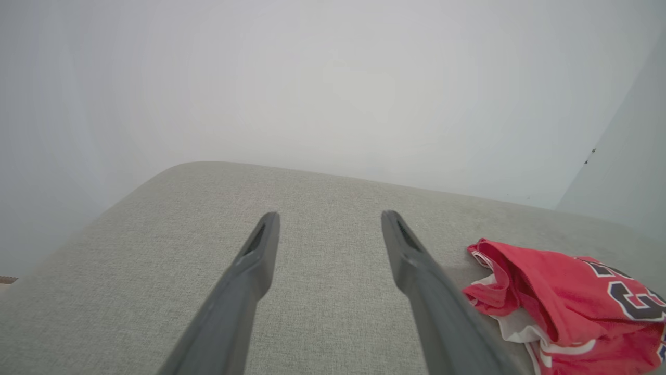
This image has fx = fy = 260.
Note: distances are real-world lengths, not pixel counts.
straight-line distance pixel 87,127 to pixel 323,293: 74.3 centimetres
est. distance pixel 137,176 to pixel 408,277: 82.6 centimetres
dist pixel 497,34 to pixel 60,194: 110.5 centimetres
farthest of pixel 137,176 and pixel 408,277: Pixel 137,176
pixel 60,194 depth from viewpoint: 60.0 centimetres
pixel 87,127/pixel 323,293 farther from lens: Pixel 87,127
